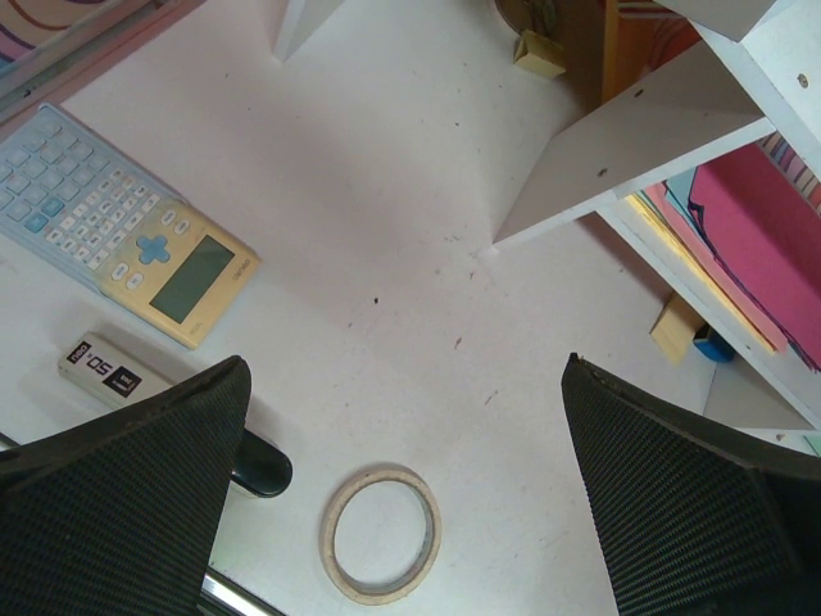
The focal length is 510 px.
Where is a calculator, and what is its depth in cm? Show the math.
Position in the image: (81, 204)
Edges: (76, 279), (150, 174)
Span in pixels = sqrt((150 - 76)^2 + (279 - 174)^2) = 128 px
Real span: about 8.2 cm
Depth = focal length * real span / span in pixels = 510 * 8.2 / 128 = 32.7 cm
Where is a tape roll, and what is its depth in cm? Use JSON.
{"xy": [357, 590], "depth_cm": 35.1}
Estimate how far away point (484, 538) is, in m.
0.41
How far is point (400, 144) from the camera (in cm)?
44.0
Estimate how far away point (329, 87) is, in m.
0.42
